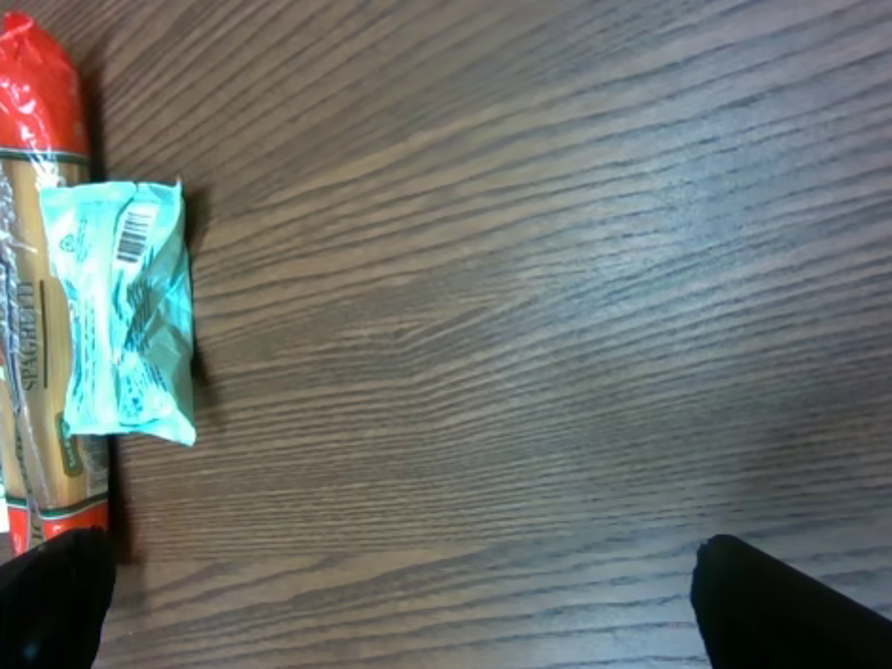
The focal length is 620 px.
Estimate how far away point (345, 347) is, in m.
0.266
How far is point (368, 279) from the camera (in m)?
0.258
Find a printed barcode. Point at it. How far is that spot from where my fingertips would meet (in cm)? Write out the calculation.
Where the fingertips would meet: at (402, 564), depth ~ 9.5 cm
Printed barcode: at (141, 211), depth ~ 28.2 cm
Forward = object depth - fingertip depth = 28.2 - 9.5 = 18.7 cm
Right of the fingertips ~ -12.1 cm
Down from the fingertips ~ -9.3 cm
Straight-line distance = sqrt(forward**2 + right**2 + down**2) = sqrt(18.7**2 + (-12.1)**2 + (-9.3)**2) = 24.1 cm
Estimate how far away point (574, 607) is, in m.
0.229
